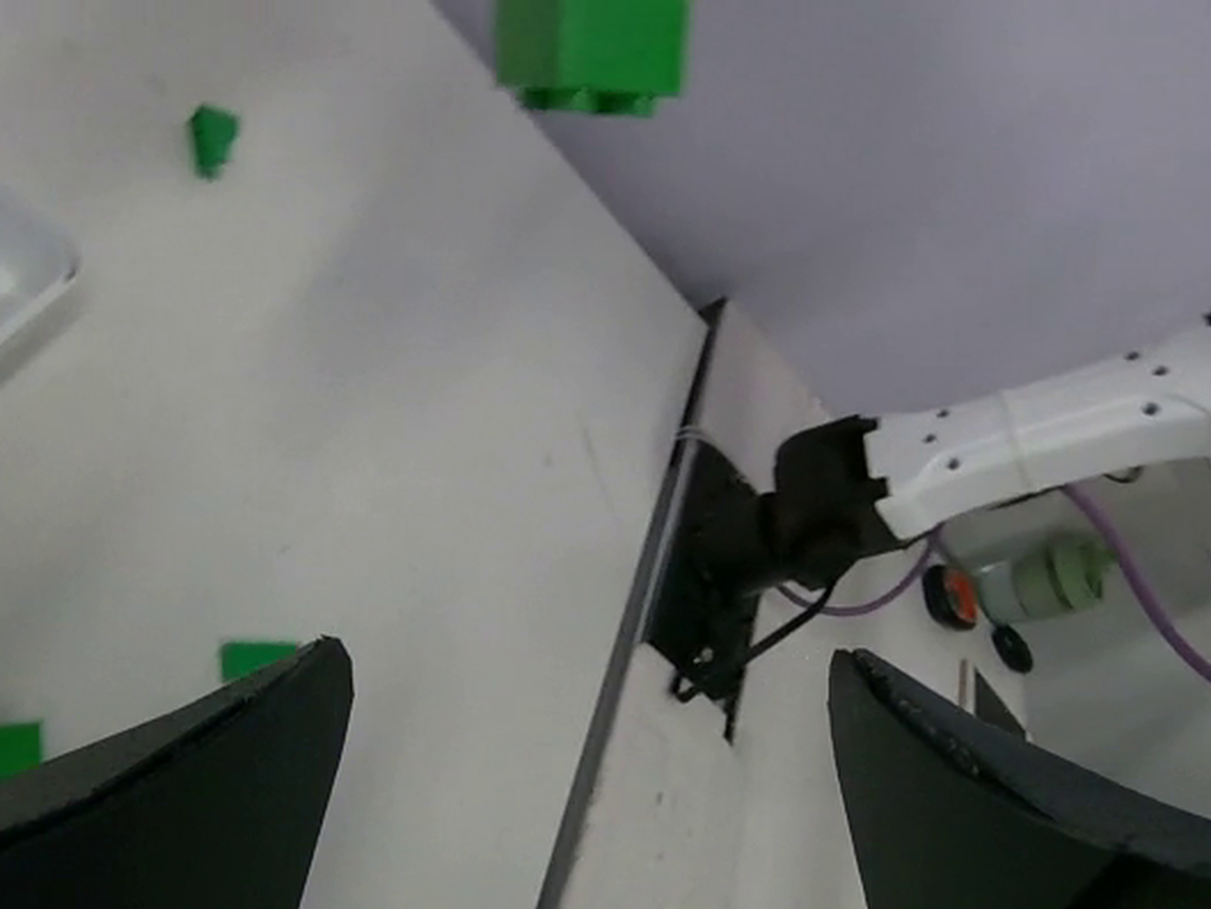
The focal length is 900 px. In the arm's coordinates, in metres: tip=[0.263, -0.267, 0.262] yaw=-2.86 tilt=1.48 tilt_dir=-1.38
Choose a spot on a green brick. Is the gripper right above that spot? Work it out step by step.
Green brick: pixel (591, 46)
Where the gripper would land: (81, 880)
Error right in the picture ≈ -0.029 m (measured parallel to the ground, though from here the point appears right of the landing spot)
Error up in the picture ≈ 0.117 m
Picture right, in the arm's axes = (cos(yaw), sin(yaw)) = (cos(-2.86), sin(-2.86)) = (-0.961, -0.278)
Picture up, in the arm's axes = (-sin(yaw), cos(yaw)) = (0.278, -0.961)
Move = error right × picture right + error up × picture up = -0.029 × (-0.961, -0.278) + 0.117 × (0.278, -0.961) = (0.060, -0.104) m
New position = tip + move = (0.263, -0.267) + (0.060, -0.104) = (0.323, -0.371) m
Distance to move = √(0.060² + (-0.104)²) = 0.120 m
Lined up (within 0.02 m)? 0.120 ≥ 0.02, so no
